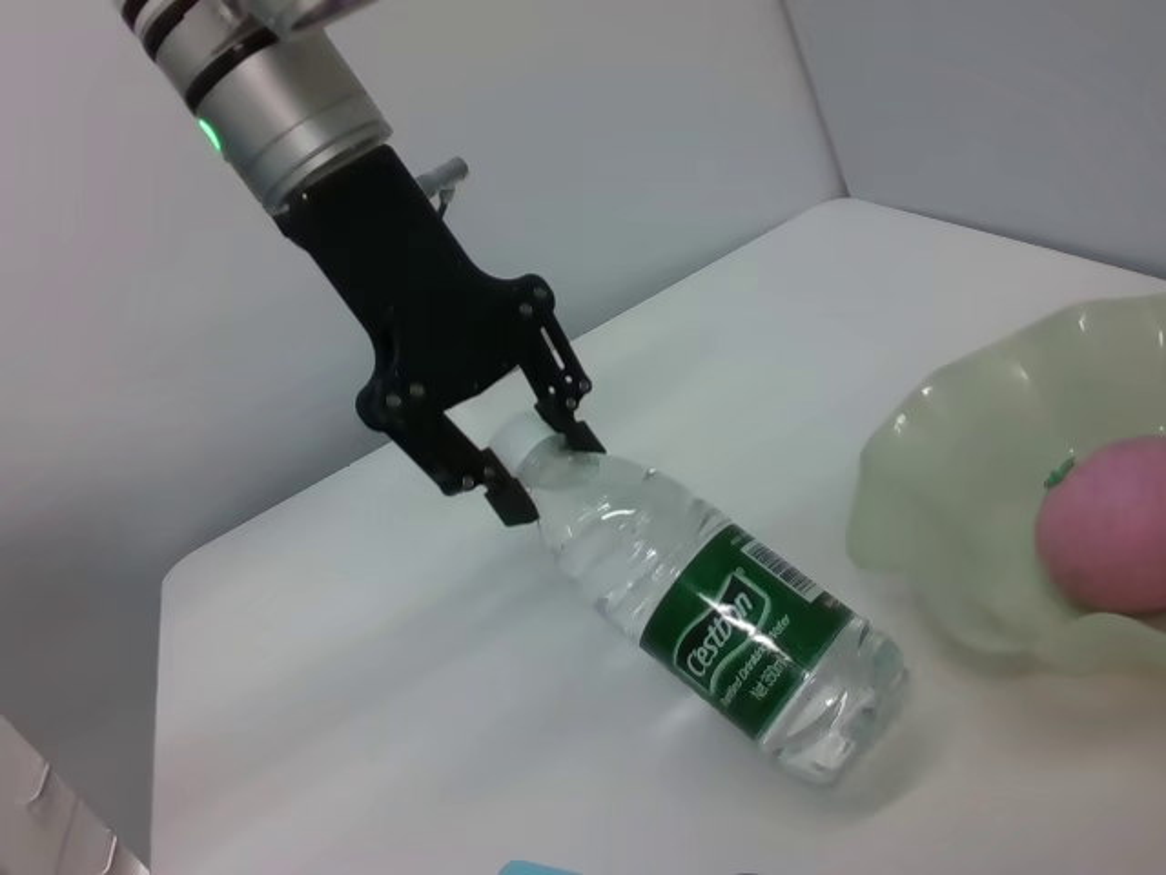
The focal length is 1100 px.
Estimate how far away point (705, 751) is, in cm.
44.5
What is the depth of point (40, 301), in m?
0.732
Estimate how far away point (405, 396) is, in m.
0.415
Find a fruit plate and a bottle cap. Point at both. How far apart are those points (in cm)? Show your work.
Fruit plate: pixel (957, 465), depth ≈ 48.4 cm
Bottle cap: pixel (523, 432), depth ≈ 45.8 cm
Gap across the image ≈ 18.8 cm
Depth gap = 48.4 - 45.8 = 2.6 cm
Distance = √(gap across the image² + depth gap²) = √(18.8² + 2.6²) = 19.0 cm
